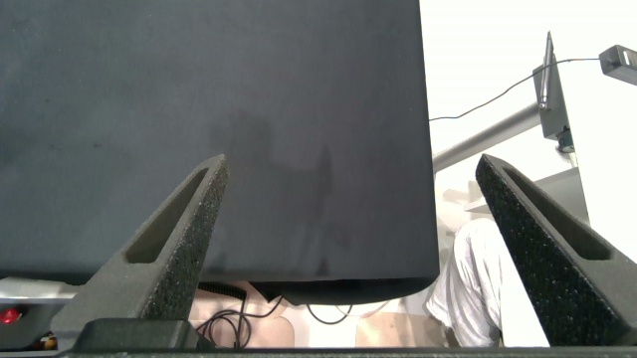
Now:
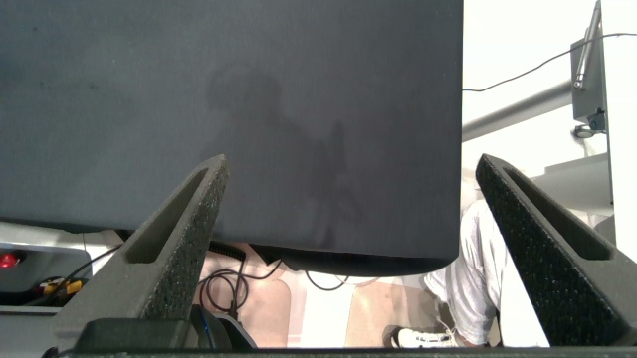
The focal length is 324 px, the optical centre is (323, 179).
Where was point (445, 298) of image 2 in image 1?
[449, 323]
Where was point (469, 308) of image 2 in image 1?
[473, 331]
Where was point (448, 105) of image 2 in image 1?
[417, 136]
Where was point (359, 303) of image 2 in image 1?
[364, 335]
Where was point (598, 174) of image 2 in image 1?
[572, 187]
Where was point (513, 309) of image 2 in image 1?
[515, 328]
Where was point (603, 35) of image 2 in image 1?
[557, 61]
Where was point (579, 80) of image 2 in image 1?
[543, 101]
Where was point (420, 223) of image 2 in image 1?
[400, 245]
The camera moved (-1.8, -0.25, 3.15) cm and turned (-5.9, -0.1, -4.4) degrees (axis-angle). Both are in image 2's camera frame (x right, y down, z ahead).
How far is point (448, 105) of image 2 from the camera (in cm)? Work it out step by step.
Match in image 1: (417, 136)
Lens distortion: small
Without the rotation = (417, 136) rotated by (5.9, 0.1, 4.4) degrees = (424, 109)
Parallax in x = 424 - 448 = -24 px
Pixels from centre = 424 - 323 = 101 px
Depth = (focal length * move right - pixels from centre * move ahead) / parallax = (324 * (-1.8) - 101 * 3.15) / (-24) = (-583.2 - 318.15) / (-24) = -901.35 / (-24) = 37.6 cm
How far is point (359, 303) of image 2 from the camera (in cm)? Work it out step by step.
Match in image 1: (364, 335)
Lens distortion: small
Without the rotation = (364, 335) rotated by (5.9, 0.1, 4.4) degrees = (352, 298)
Parallax in x = 352 - 359 = -7 px, too small to triangulate
Depth by eye ~ 110.3 cm
